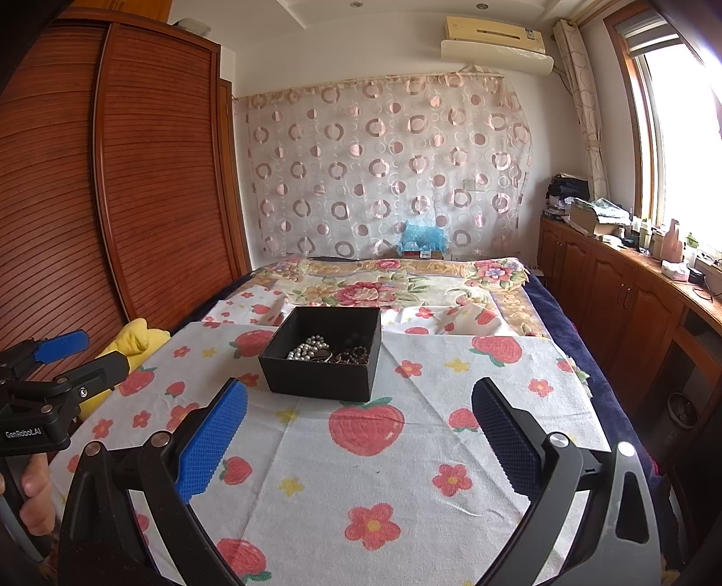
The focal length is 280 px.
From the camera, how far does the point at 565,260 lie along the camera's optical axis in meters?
1.504

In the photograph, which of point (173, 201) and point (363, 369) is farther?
point (173, 201)

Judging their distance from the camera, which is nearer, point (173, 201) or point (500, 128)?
point (173, 201)

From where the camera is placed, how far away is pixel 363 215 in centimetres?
210.9

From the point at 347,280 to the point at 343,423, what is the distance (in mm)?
1140

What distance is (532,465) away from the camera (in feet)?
0.180

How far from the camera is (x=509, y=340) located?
379 millimetres

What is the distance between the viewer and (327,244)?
89.02 inches

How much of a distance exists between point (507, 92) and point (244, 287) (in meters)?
2.275

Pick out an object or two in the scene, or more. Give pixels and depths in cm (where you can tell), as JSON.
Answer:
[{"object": "pearls", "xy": [310, 348], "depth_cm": 38.5}, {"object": "wooden cabinet", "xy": [632, 307]}]

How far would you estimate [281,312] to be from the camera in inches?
35.46

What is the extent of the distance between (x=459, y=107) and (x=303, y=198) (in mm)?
1438

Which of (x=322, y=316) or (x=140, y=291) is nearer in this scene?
(x=322, y=316)

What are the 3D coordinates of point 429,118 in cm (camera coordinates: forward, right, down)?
(167.7, 51.3, -136.7)

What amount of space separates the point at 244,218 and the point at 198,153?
1.292m

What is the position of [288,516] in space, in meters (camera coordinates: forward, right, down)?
(0.179, -0.060, 0.181)

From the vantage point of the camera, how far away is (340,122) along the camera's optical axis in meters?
1.794

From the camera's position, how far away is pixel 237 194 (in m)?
2.104
